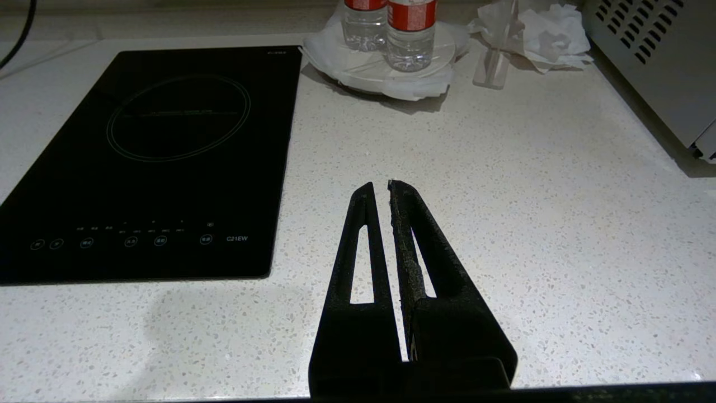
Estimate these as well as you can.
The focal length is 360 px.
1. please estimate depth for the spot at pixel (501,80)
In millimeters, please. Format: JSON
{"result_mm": 537}
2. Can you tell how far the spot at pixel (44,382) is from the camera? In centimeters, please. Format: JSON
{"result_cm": 29.1}
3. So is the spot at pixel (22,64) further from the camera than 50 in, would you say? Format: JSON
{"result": false}
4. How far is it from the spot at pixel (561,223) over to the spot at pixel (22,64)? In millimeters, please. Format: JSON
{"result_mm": 838}
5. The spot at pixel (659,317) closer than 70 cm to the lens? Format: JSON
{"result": true}
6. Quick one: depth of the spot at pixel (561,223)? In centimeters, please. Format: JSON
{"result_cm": 38.1}
